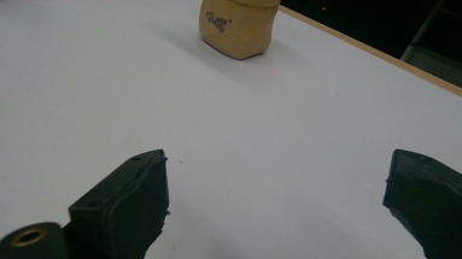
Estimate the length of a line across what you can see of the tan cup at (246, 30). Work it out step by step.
Physical size ≈ 8.3 cm
Edges: (199, 30), (272, 30)
Apparent size = 272 - 199 = 73 px
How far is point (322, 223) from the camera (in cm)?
16.0
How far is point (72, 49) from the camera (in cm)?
24.3
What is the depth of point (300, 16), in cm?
49.0
